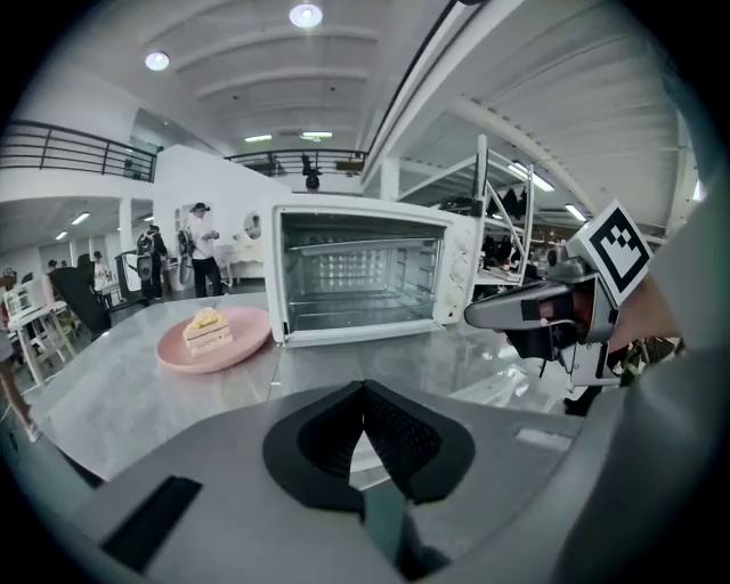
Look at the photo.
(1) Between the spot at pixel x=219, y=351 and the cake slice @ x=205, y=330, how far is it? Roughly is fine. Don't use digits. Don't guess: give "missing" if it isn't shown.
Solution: two inches
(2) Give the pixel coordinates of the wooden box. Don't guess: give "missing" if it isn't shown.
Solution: missing
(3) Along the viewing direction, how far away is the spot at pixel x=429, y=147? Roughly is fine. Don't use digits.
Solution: eighty-seven inches
